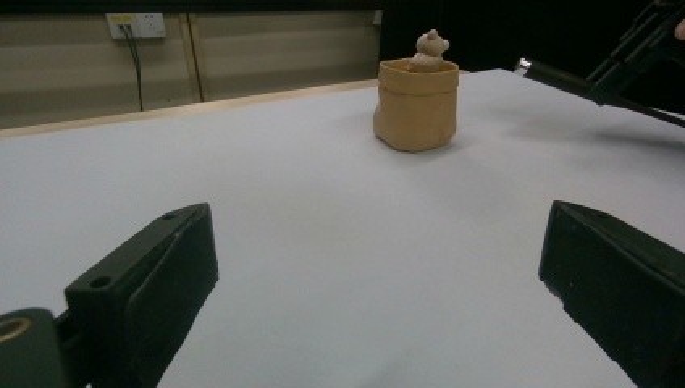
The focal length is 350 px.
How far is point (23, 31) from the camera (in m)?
1.08
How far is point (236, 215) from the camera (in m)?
0.25
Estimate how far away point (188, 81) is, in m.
1.41
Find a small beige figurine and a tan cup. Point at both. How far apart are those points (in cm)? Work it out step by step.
Small beige figurine: pixel (432, 44), depth ~ 34.1 cm
Tan cup: pixel (414, 117), depth ~ 32.8 cm
Offset across the image ~ 7.7 cm
Depth offset = 34.1 - 32.8 = 1.3 cm
Total distance = sqrt(offset across the image**2 + depth offset**2) = sqrt(7.7**2 + 1.3**2) = 7.8 cm
